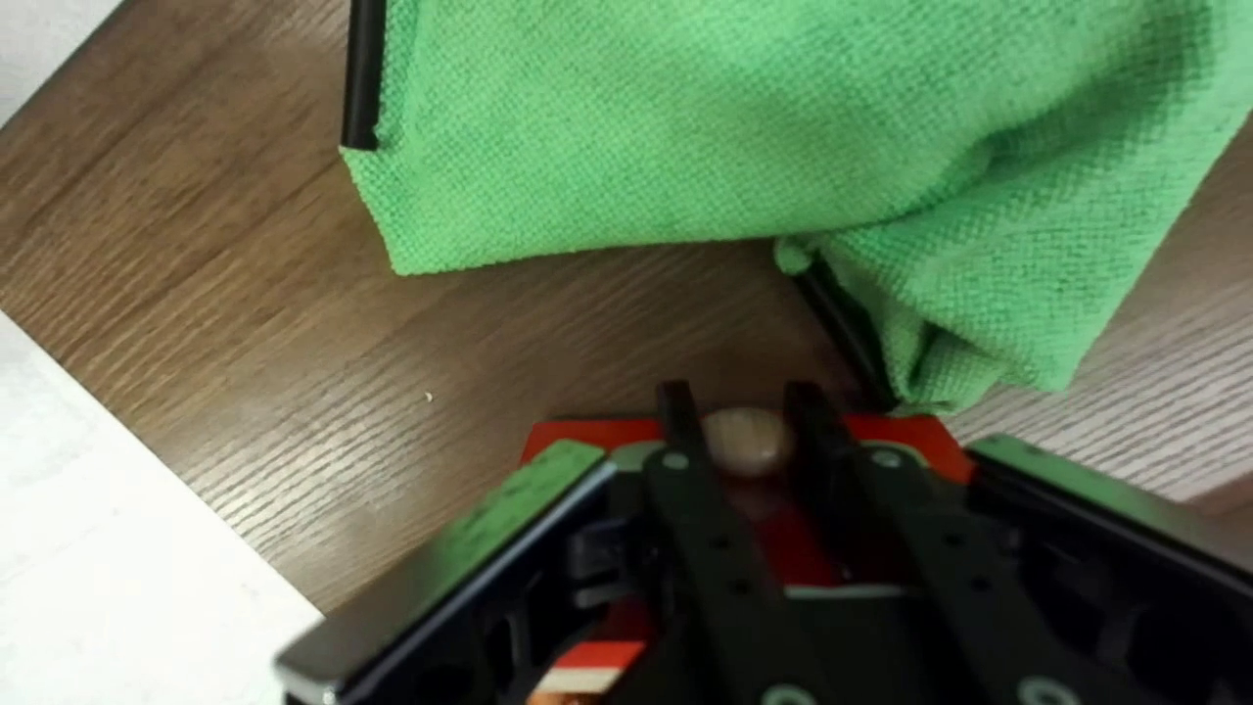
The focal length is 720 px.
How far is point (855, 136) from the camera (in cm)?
15.0
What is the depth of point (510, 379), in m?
0.214
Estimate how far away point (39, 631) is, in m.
1.303
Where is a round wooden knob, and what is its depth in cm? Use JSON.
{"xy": [750, 439], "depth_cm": 16.2}
